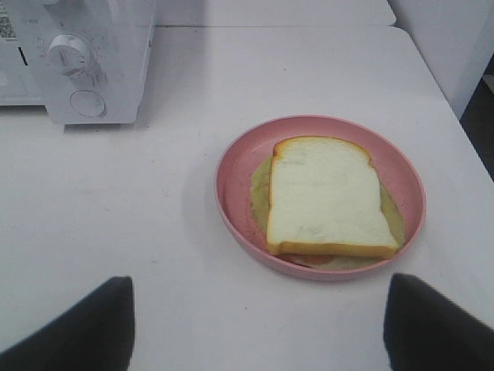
<question>How far into the scene is the shallow round pink plate at (233, 205), counting from the camera? Answer in inches. No need to be exact.</question>
<answer>about 17 in</answer>
<question>left/right distance from the fingertips to the layered yellow-crusted sandwich at (331, 198)
Answer in inches. No need to be exact.</question>
<answer>3 in to the right</answer>
<question>If you want to line up with the shallow round pink plate at (233, 205), is it a left or a right move?</question>
<answer>left</answer>
<question>Robot self-check: advance 16 in in gripper direction; still short of the layered yellow-crusted sandwich at (331, 198)?</question>
<answer>nope</answer>
